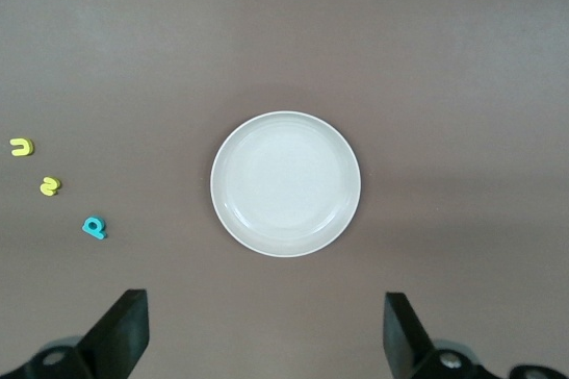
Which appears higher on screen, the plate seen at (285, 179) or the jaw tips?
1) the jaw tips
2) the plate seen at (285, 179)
2

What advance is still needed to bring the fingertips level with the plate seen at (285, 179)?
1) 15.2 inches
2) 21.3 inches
1

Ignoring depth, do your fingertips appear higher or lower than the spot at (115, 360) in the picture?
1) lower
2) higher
2

